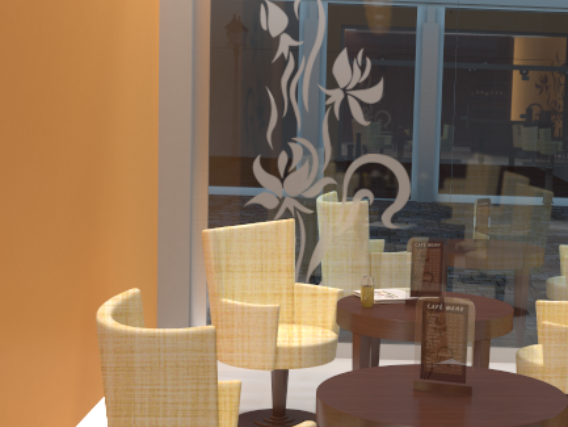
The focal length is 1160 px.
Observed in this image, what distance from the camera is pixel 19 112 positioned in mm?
4626

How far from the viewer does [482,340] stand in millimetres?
5308

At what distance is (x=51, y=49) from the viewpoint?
504 centimetres

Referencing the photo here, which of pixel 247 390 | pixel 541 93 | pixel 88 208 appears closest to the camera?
pixel 88 208

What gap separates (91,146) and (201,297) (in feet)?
6.71

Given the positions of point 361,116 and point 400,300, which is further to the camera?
point 361,116

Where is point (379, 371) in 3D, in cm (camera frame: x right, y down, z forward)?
(35, 58, 429)

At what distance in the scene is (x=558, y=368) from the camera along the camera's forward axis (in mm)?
5260

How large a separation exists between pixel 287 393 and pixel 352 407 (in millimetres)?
2875

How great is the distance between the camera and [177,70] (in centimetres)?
734

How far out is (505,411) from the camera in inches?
147

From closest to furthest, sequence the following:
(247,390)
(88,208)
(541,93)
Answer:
1. (88,208)
2. (247,390)
3. (541,93)

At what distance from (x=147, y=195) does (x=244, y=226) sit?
109cm

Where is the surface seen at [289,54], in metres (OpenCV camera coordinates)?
(0.04, -0.99, 7.36)

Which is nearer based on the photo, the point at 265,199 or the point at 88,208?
the point at 88,208

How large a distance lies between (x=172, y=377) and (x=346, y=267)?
4.11 m

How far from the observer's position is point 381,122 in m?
7.35

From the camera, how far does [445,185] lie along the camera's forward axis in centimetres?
736

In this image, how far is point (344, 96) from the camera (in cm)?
736

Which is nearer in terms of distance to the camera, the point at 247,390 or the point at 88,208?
the point at 88,208

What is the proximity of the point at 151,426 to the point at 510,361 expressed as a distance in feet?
14.3

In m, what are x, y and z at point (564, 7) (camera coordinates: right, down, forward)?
(1.75, -1.29, 7.18)

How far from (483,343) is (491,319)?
116mm
